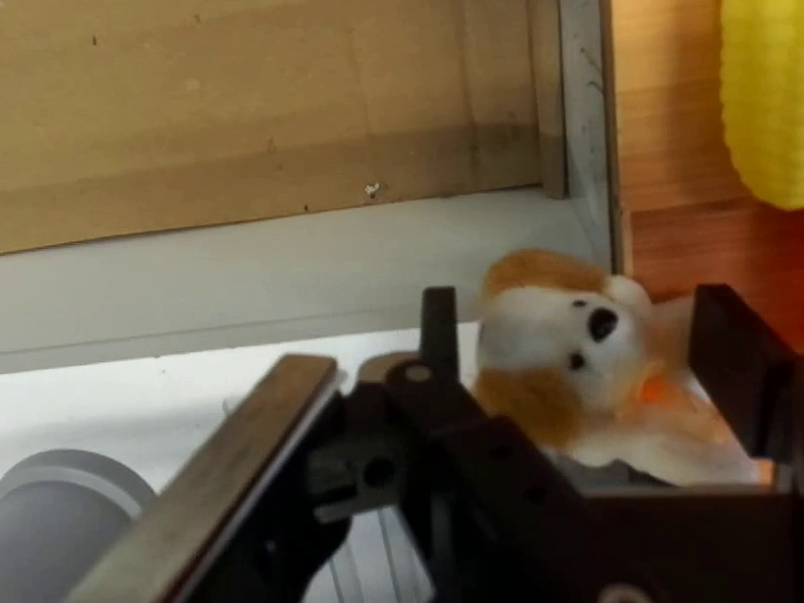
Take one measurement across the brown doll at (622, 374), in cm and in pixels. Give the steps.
Physical size ≈ 4.4 cm
Edge pixels: (603, 465), (642, 286)
Size in pixels = √((642 − 603)² + (465 − 286)²) = 183 px
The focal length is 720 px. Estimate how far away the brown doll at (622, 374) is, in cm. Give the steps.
Depth = focal length × physical size ÷ size in pixels = 720 × 4.4 ÷ 183 = 17.3 cm
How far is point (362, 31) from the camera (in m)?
0.258
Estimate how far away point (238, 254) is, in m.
0.262
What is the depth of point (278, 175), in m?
0.281
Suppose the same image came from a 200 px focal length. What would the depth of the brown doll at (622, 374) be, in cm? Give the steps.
Depth = focal length × physical size ÷ size in pixels = 200 × 4.4 ÷ 183 = 4.8 cm
